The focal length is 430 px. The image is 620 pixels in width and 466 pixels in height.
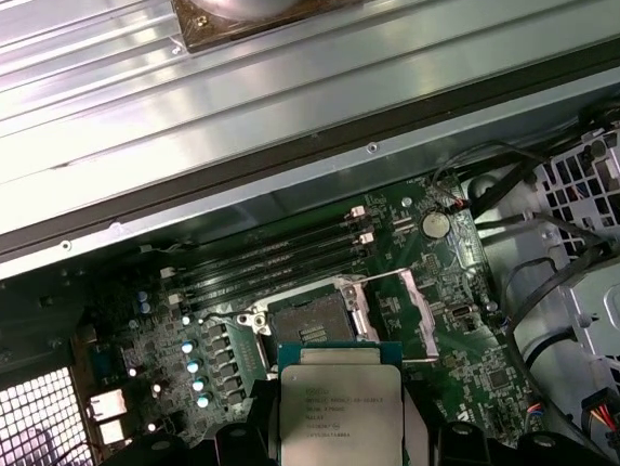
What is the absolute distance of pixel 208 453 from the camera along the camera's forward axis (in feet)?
0.334

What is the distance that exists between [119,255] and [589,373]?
35.7 cm

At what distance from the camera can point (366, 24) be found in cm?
36.2

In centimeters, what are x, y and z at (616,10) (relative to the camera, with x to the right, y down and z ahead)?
(25.4, -18.5, 34.6)

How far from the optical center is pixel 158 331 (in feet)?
1.074

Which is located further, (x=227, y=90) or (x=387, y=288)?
(x=227, y=90)

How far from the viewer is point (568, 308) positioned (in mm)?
250

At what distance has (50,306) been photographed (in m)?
0.249

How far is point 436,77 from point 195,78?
20.5 cm

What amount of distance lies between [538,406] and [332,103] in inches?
10.96

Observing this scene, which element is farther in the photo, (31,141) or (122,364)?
(31,141)

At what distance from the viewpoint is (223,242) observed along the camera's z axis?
332 millimetres

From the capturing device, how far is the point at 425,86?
355 mm

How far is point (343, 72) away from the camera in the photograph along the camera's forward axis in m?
0.360

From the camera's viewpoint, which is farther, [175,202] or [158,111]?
[158,111]

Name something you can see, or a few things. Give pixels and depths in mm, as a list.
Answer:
- cpu (341, 418): 146 mm

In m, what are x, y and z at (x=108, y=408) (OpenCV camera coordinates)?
(-0.139, 0.121, 0.295)

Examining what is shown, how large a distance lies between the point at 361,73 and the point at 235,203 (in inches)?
9.02
